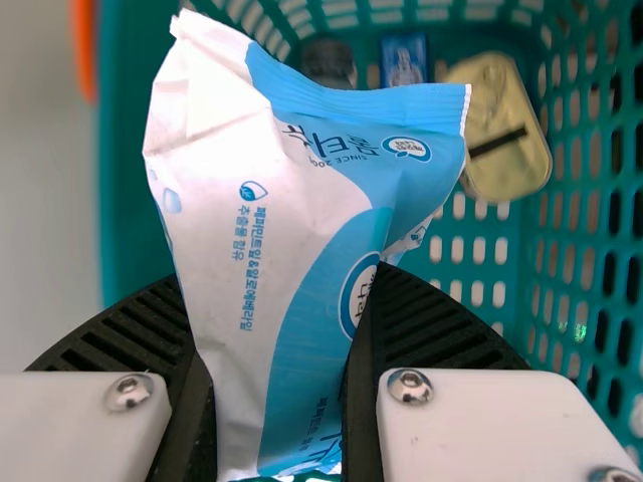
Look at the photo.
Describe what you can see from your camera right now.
Your two black ribbed fingers are around a crinkled white and light blue packet with Korean text on it. Below it is a green plastic basket with slotted sides, holding a gold-coloured tin, a small blue item and a dark round object. A pale surface and a blurry orange shape are visible on the left.
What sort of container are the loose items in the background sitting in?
They are in a green plastic basket with slotted holes.
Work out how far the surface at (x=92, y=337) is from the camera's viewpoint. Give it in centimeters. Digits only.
8.5
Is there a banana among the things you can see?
No, there is no banana in view.
